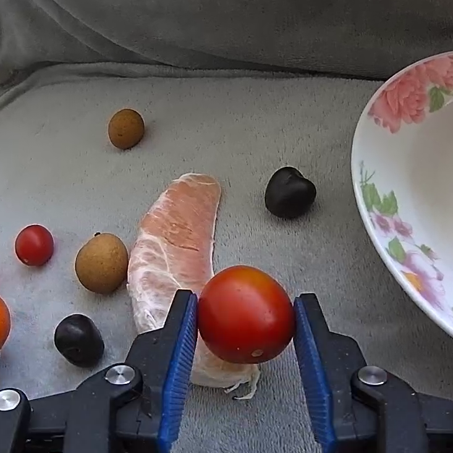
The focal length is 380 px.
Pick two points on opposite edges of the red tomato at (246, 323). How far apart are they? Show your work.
Real size ≈ 3.1 cm
Endpoints: (246, 266), (246, 363)
Size in pixels = 363 − 266 = 97 px
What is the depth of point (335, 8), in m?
0.196
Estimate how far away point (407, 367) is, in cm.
12.3
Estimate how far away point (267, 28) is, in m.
0.225
